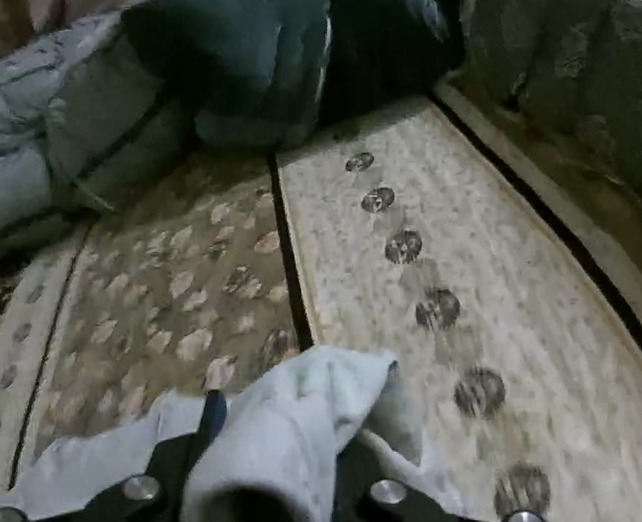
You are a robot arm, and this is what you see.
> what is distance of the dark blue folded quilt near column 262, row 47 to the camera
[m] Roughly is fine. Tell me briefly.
Depth: 0.68 m.
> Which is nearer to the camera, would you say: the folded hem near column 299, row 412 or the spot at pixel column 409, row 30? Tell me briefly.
Should be the folded hem near column 299, row 412.
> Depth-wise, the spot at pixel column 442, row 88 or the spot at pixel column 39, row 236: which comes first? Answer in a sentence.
The spot at pixel column 442, row 88 sits closer.
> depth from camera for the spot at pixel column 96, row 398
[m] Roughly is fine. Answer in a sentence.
Its depth is about 0.51 m.
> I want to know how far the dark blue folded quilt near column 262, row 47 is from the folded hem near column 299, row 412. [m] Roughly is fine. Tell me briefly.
~0.70 m
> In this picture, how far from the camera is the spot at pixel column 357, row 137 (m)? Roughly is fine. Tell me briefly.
About 0.74 m from the camera.
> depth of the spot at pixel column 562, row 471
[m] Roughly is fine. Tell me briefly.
0.29 m or so.
